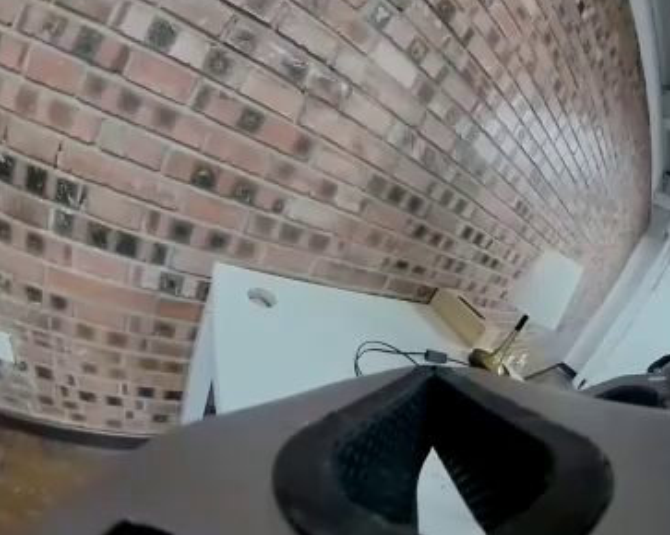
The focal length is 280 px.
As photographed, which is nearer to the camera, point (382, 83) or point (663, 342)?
point (382, 83)

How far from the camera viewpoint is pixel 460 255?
0.864 m

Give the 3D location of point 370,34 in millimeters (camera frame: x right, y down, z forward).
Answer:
(37, -441, 427)

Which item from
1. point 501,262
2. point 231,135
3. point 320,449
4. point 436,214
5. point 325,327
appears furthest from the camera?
point 501,262

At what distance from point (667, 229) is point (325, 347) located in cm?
396.1

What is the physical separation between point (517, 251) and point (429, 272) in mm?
489

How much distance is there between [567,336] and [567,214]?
7.045 ft

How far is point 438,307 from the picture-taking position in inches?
35.01

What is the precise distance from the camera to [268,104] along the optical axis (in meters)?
0.464

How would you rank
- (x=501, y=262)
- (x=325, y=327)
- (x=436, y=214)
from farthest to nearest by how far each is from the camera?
(x=501, y=262)
(x=436, y=214)
(x=325, y=327)

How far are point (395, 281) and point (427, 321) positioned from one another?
0.159 metres

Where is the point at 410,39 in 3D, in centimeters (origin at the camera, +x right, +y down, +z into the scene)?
(12.4, -46.7, 44.7)

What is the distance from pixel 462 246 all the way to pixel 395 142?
0.447 metres

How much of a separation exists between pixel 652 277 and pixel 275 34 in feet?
13.211

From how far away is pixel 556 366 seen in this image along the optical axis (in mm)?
2751

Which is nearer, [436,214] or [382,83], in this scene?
[382,83]

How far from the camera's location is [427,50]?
1.534ft

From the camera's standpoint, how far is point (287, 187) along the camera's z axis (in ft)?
1.847

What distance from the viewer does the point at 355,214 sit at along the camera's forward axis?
649mm

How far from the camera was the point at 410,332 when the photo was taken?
70.4 centimetres

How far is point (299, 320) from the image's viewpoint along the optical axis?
56.6cm

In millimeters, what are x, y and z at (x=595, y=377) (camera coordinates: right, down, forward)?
(2936, 1470, 2286)

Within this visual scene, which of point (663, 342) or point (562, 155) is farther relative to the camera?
point (663, 342)
